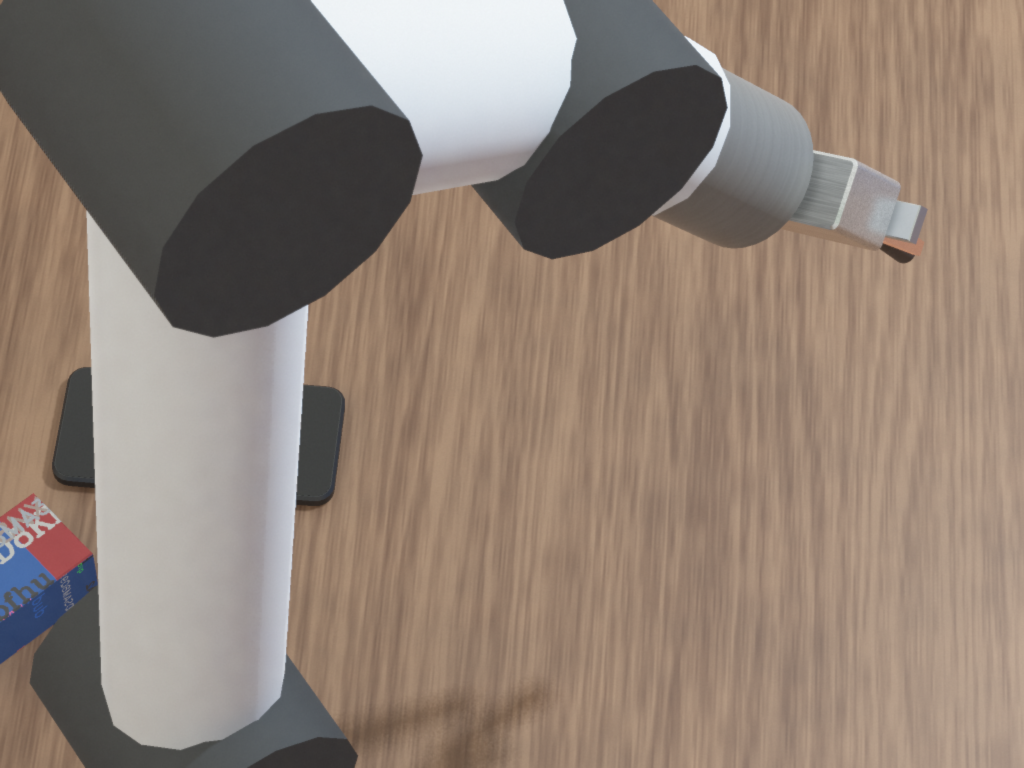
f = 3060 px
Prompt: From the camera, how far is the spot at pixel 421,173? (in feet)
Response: 3.4 feet

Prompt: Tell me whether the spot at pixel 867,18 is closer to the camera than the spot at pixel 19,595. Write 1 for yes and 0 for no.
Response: 0

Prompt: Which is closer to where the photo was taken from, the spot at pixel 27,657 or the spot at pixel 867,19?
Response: the spot at pixel 27,657

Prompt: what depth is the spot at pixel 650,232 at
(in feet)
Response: 5.4 feet

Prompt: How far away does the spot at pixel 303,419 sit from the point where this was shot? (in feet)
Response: 5.1 feet

